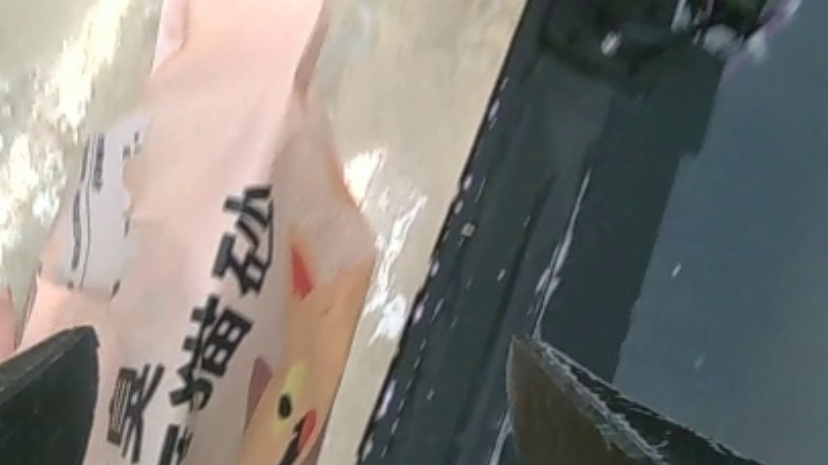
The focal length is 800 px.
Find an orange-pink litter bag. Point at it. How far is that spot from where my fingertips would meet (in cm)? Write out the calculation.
Where the fingertips would meet: at (301, 350), depth ≈ 14.8 cm
Orange-pink litter bag: at (213, 241), depth ≈ 19.4 cm
Ahead = object depth − fingertip depth = 19.4 − 14.8 = 4.6 cm
Right of the fingertips ≈ -2.4 cm
Down from the fingertips ≈ -1.9 cm
Straight-line distance = √(ahead² + right² + down²) = √(4.6² + (-2.4)² + (-1.9)²) = 5.5 cm
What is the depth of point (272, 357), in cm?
22.7
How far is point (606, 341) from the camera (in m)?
0.409
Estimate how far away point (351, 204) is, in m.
0.254
